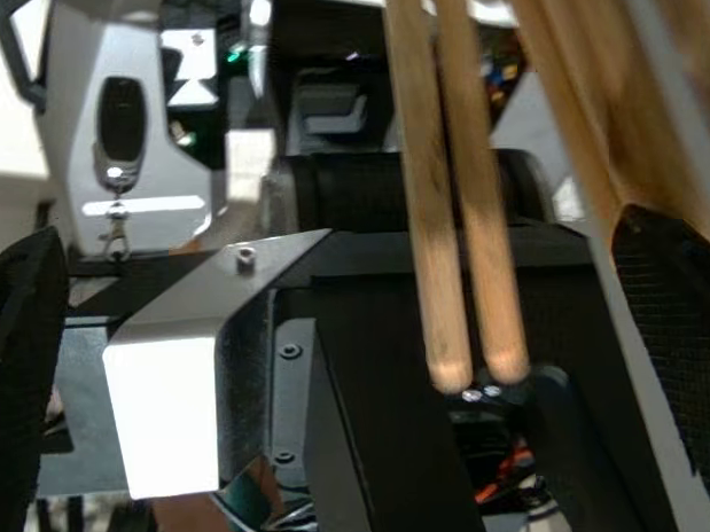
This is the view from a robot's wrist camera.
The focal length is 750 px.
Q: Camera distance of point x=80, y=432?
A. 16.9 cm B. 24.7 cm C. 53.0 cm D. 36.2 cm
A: D.
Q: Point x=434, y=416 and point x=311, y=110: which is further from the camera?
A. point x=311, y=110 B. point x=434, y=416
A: A.
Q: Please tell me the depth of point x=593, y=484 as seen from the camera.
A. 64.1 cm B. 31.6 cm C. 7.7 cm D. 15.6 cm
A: B.
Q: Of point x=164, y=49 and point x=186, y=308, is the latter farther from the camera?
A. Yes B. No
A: B.
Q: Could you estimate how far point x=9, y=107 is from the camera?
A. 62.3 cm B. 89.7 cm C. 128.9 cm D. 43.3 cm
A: B.
